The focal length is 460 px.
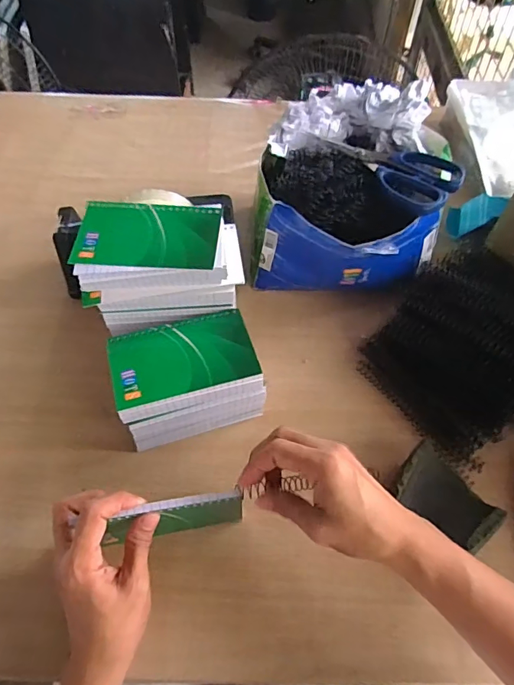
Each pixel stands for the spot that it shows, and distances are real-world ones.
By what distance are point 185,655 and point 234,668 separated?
0.131 ft

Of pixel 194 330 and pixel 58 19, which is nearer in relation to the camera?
pixel 194 330

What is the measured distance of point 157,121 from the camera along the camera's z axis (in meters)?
0.802

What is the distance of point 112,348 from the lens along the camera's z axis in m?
0.431

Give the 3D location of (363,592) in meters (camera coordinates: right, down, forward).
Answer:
(0.089, 0.211, 0.390)

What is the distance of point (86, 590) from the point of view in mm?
317

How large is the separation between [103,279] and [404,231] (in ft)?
0.948

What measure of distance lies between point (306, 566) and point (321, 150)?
442 millimetres

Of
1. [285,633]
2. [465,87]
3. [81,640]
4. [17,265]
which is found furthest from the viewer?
[465,87]

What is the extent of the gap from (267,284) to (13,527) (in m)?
0.363

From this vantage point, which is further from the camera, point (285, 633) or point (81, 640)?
point (285, 633)

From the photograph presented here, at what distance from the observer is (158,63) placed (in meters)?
2.140

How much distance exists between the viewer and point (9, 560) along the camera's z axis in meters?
0.405

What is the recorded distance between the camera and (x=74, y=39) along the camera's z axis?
81.22 inches

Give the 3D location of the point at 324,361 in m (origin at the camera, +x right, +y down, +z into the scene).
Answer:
(0.076, 0.022, 0.519)

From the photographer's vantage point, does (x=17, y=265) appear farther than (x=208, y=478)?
Yes

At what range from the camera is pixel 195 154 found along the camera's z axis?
29.44 inches

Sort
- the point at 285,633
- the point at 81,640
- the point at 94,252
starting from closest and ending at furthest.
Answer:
the point at 81,640
the point at 285,633
the point at 94,252

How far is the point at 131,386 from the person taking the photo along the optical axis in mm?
408

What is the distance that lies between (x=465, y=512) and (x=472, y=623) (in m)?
0.115

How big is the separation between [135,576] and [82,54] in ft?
7.955

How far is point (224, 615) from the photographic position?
0.384 meters

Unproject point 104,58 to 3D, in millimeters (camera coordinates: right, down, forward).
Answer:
(-703, -1310, 2129)
